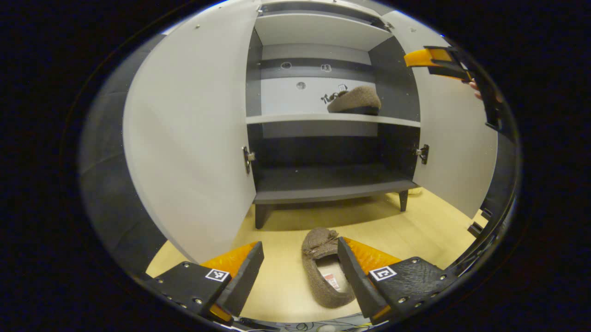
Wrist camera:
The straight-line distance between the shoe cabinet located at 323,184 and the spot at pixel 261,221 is 22.9 cm.
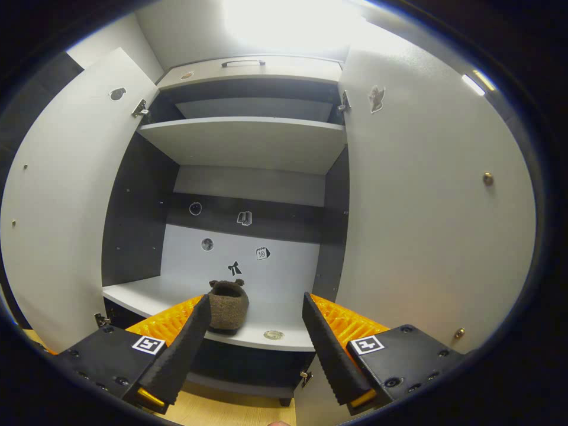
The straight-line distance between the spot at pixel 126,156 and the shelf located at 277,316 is 55.1 cm.
